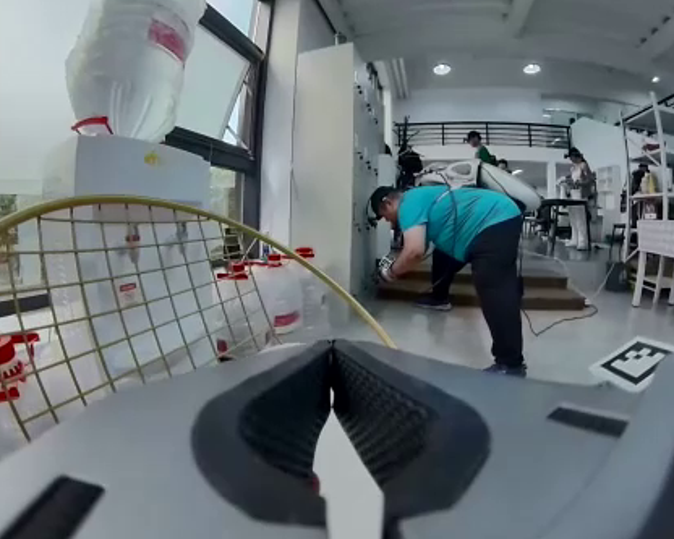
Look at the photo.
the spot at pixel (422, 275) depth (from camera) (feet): 7.3
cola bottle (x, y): Not in the image.
